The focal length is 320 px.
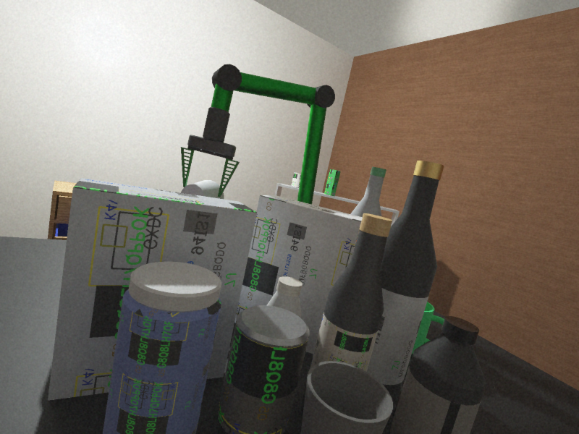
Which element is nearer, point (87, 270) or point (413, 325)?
point (87, 270)

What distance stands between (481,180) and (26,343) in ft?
9.364

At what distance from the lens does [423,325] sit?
0.537 metres

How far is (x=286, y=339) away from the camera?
288mm

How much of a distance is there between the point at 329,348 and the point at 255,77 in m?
0.631

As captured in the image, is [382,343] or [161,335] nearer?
[161,335]

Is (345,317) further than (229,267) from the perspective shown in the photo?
No

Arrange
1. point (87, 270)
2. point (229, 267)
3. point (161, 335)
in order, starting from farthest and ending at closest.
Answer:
1. point (229, 267)
2. point (87, 270)
3. point (161, 335)

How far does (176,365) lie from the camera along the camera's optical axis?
0.241 metres

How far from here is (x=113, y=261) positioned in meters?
0.298

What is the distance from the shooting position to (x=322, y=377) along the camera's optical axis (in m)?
0.295

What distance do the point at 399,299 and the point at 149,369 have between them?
0.849 feet

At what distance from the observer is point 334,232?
1.479 feet

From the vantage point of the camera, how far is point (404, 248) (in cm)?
35.8

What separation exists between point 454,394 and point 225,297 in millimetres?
241

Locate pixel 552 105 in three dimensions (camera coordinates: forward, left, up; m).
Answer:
(2.194, -1.812, 0.765)

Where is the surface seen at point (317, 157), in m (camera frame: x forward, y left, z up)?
(0.852, -0.075, 0.160)

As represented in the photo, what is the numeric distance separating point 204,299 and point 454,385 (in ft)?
0.760

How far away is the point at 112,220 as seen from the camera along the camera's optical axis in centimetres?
28.9

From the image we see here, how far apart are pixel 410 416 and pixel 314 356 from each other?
0.105 metres

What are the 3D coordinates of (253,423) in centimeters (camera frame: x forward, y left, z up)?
(29.3, 3.3, -19.0)

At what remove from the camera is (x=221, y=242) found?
0.343 meters

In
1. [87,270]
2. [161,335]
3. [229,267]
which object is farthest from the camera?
[229,267]
